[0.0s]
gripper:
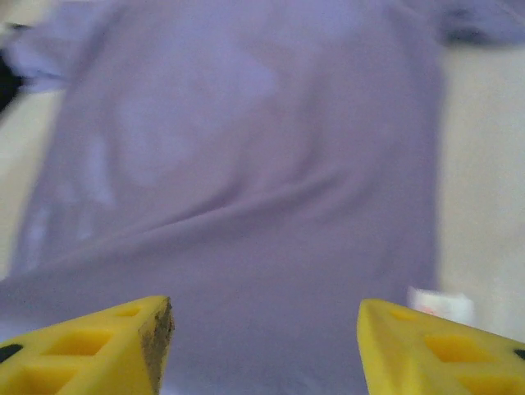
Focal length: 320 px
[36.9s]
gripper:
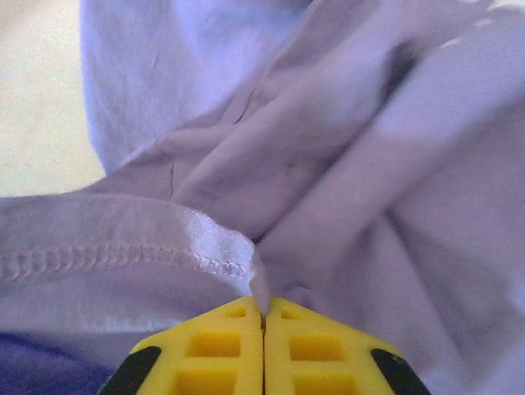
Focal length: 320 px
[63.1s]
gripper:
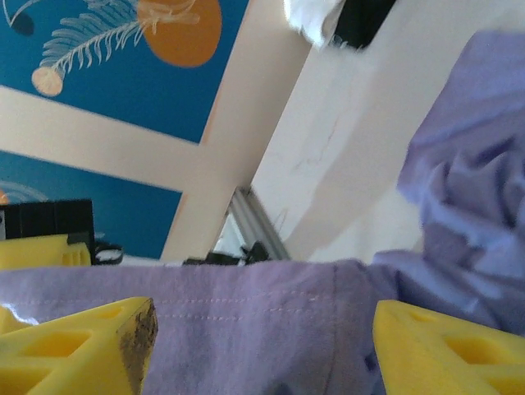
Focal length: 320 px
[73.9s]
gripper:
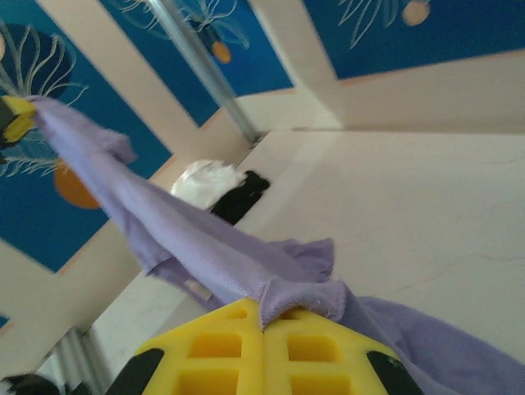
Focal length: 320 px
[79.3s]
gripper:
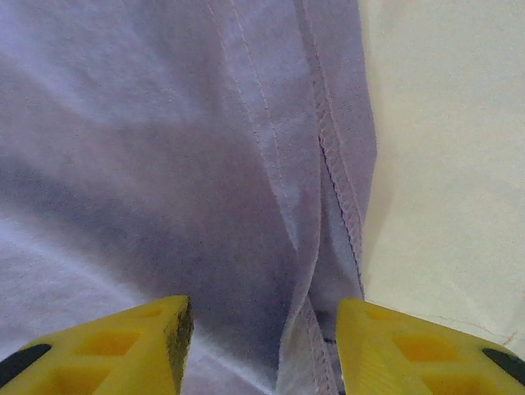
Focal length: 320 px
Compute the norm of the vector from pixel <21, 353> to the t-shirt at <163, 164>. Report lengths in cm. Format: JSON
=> {"estimate_cm": 5.8}
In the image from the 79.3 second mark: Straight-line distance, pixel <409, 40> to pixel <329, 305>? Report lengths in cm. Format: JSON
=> {"estimate_cm": 9.1}
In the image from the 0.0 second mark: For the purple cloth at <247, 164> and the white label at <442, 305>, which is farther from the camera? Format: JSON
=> {"estimate": "purple cloth"}
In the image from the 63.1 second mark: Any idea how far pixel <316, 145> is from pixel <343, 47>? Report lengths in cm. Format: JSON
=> {"estimate_cm": 16.6}
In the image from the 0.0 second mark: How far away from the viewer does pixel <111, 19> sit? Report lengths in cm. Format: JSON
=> {"estimate_cm": 51.2}
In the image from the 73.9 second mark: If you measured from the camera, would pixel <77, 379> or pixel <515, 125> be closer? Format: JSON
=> {"estimate": "pixel <515, 125>"}
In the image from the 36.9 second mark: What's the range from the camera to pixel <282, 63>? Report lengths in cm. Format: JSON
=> {"estimate_cm": 12.1}
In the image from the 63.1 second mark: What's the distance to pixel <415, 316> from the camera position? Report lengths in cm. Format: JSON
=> {"estimate_cm": 7.9}
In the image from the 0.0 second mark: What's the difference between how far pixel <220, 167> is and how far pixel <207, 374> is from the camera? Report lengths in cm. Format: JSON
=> {"estimate_cm": 8.4}
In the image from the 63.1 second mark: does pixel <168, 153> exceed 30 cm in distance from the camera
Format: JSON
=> {"estimate": true}
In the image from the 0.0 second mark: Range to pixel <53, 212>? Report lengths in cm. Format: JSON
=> {"estimate_cm": 38.3}
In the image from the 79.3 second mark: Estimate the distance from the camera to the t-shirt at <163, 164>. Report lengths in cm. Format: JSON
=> {"estimate_cm": 10.0}
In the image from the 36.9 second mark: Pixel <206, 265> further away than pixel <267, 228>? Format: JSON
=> {"estimate": false}
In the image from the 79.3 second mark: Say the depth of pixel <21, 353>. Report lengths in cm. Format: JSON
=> {"estimate_cm": 6.2}
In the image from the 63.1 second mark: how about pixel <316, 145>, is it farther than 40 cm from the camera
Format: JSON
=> {"estimate": true}
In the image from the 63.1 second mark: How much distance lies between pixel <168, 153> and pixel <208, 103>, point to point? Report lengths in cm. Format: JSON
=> {"estimate_cm": 14.2}
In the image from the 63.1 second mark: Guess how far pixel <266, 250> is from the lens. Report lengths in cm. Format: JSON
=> {"estimate_cm": 59.7}
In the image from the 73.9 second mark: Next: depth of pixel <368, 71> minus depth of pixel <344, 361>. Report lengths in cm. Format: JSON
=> {"estimate_cm": 54.4}
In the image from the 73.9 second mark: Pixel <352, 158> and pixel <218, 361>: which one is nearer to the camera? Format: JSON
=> {"estimate": "pixel <218, 361>"}
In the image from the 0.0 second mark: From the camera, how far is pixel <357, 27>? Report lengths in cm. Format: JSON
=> {"estimate_cm": 38.0}
